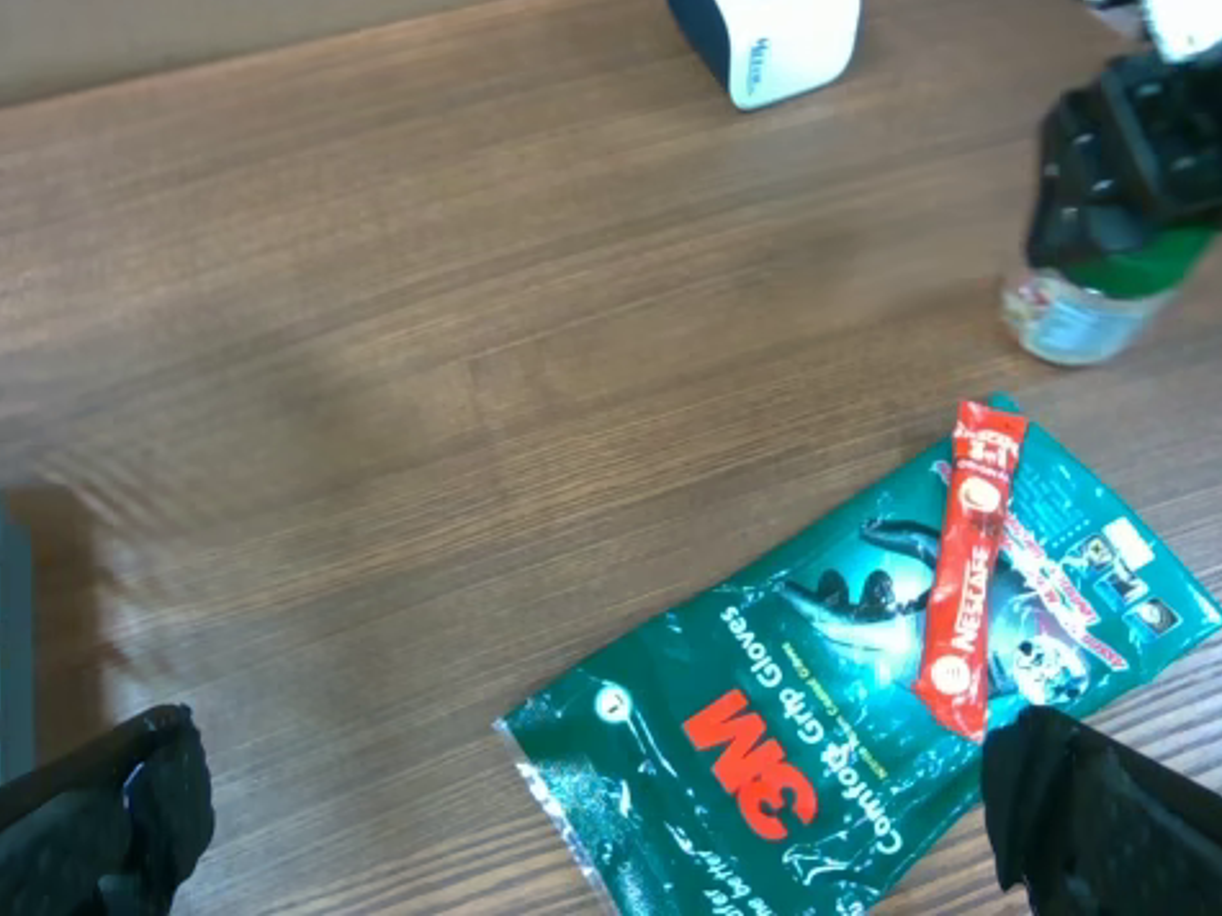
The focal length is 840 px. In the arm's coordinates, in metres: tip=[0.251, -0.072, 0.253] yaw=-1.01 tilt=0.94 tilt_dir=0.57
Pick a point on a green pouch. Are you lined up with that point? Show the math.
Green pouch: at (747, 773)
Spot straight below the gripper: (611, 847)
Gap right in the picture: about 0.053 m
Gap up in the picture: about 0.027 m
Picture right, in the arm's axes = (cos(yaw), sin(yaw)) = (cos(-1.01), sin(-1.01)) = (0.532, -0.847)
Picture up, in the arm's axes = (-sin(yaw), cos(yaw)) = (0.847, 0.532)
Move = gap right * picture right + gap up * picture up = 0.053 * (0.532, -0.847) + 0.027 * (0.847, 0.532) = (0.051, -0.031) m
Goal = tip + move = (0.251, -0.072) + (0.051, -0.031) = (0.302, -0.103) m
Distance to move = sqrt(0.051^2 + (-0.031)^2) = 0.060 m
Lined up (within 0.02 m)? 0.060 >= 0.02, so no
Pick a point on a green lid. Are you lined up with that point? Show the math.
Green lid: at (1135, 274)
Spot straight below the gripper: (611, 847)
Gap right in the picture: about 0.231 m
Gap up in the picture: about 0.228 m
Picture right, in the arm's axes = (cos(yaw), sin(yaw)) = (cos(-1.01), sin(-1.01)) = (0.532, -0.847)
Picture up, in the arm's axes = (-sin(yaw), cos(yaw)) = (0.847, 0.532)
Move = gap right * picture right + gap up * picture up = 0.231 * (0.532, -0.847) + 0.228 * (0.847, 0.532) = (0.316, -0.074) m
Goal = tip + move = (0.251, -0.072) + (0.316, -0.074) = (0.567, -0.146) m
Distance to move = sqrt(0.316^2 + (-0.074)^2) = 0.325 m
Lined up (within 0.02 m)? 0.325 >= 0.02, so no
